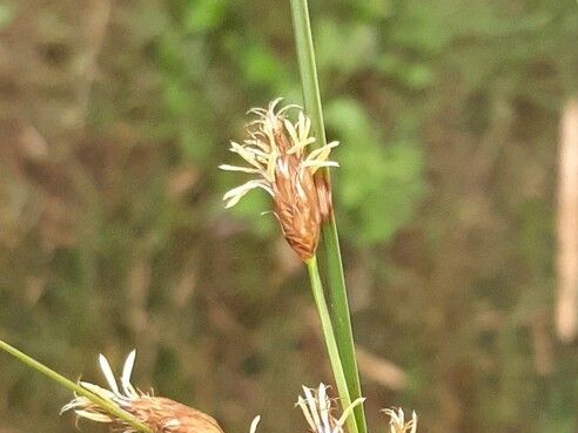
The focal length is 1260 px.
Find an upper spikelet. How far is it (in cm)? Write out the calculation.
Position in the image: (287, 174)
Endpoints: (262, 108), (314, 254)
Size in the image = √((314 − 262)² + (254 − 108)²) = 155 px
Real size ≈ 1.6 cm
Distance from the camera = focal length × real size ÷ size in the image = 1260 × 1.6 ÷ 155 = 13.0 cm
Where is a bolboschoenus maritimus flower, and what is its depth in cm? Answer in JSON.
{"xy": [147, 415], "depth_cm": 12.5}
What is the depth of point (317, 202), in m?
0.129
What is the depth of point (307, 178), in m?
0.128
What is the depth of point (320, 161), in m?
0.127
